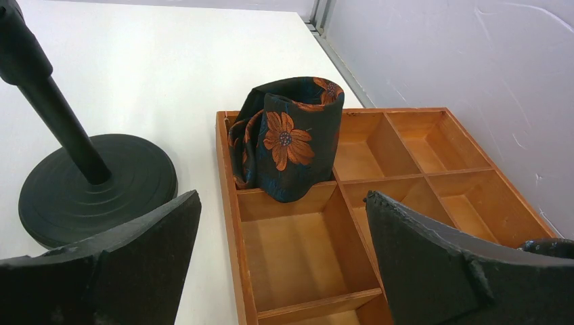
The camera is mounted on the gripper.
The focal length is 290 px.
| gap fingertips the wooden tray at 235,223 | 6.0 centimeters |
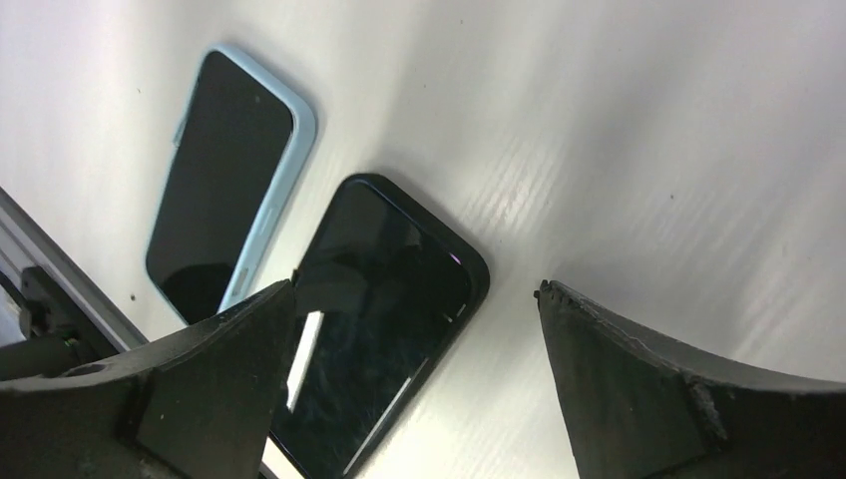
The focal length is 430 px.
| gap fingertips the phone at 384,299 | 3.2 centimeters |
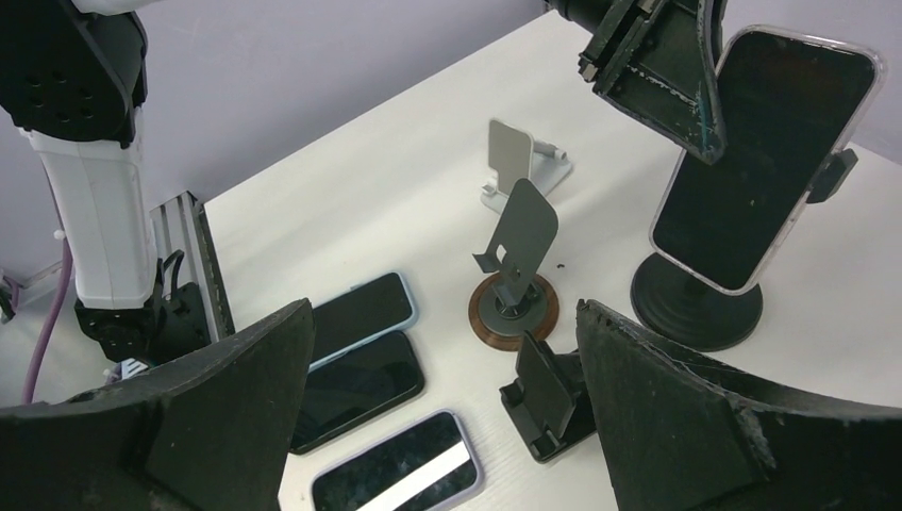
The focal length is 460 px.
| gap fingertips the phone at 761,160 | 22.8 centimeters |
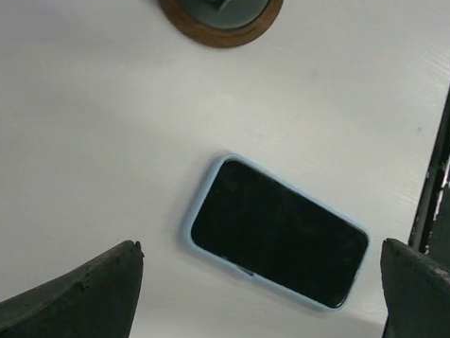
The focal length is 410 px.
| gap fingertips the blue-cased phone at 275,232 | 16.0 centimeters |
